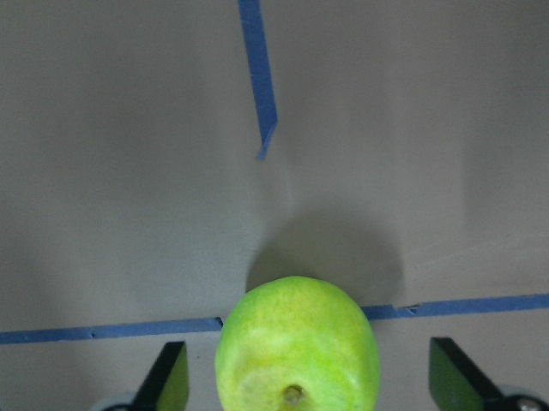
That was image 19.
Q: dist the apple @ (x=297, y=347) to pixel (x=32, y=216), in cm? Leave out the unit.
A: 17.2
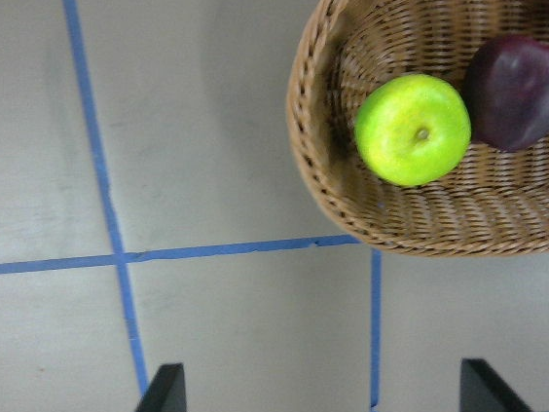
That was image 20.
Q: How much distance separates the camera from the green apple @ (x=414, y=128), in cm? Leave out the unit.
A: 31.5
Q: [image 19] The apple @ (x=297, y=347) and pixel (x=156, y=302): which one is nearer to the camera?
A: apple @ (x=297, y=347)
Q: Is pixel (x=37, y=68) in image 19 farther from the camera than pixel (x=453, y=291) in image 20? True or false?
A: false
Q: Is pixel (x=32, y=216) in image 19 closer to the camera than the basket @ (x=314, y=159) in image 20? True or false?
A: true
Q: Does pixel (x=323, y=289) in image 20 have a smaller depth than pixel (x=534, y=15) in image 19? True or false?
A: false
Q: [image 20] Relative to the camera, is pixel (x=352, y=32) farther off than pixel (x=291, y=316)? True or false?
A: false
